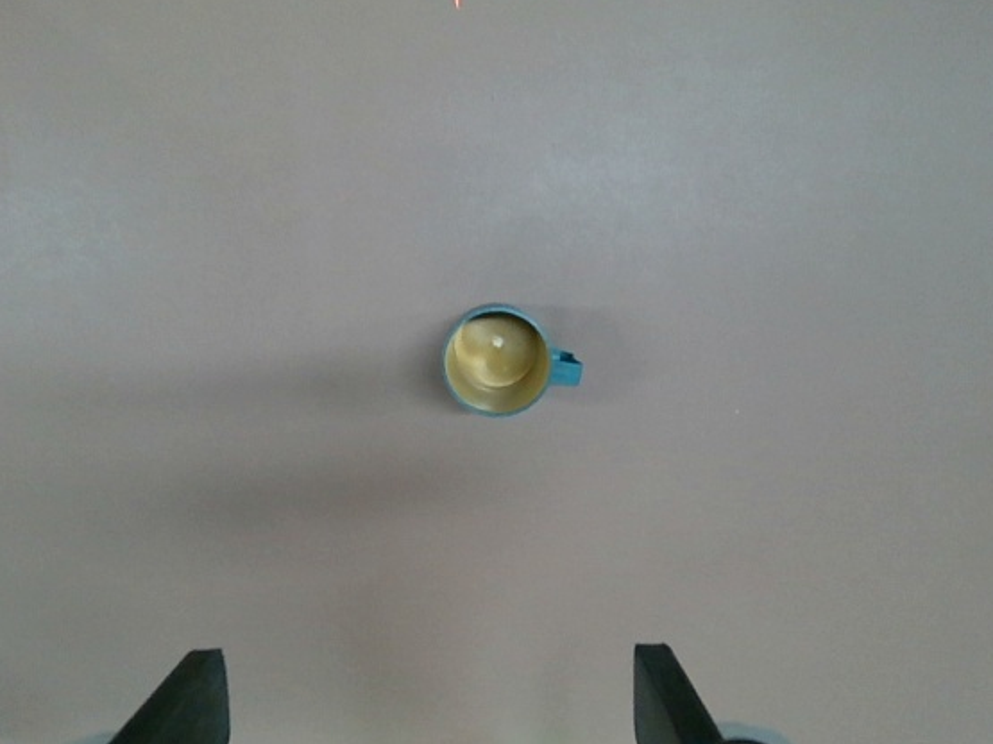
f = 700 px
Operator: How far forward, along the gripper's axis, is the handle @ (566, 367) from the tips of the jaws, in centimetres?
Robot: approx. 43.0 cm
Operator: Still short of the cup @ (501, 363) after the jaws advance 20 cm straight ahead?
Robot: yep
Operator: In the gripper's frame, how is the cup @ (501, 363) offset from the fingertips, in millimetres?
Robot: right 37 mm, then up 46 mm, then forward 446 mm
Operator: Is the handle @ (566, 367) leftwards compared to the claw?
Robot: nope
